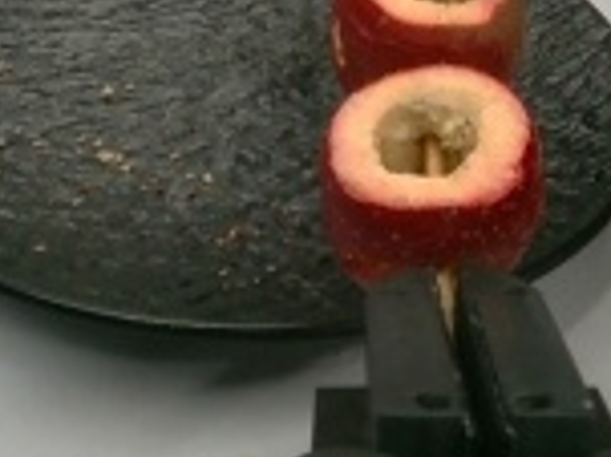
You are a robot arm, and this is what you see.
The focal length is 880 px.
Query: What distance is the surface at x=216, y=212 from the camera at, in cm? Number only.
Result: 21
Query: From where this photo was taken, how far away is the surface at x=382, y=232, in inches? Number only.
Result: 5
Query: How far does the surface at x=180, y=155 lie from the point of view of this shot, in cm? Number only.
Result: 22
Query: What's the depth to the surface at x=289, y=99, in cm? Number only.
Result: 25
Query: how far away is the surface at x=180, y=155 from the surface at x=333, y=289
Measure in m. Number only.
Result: 0.07
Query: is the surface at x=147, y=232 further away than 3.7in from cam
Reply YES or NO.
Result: YES.
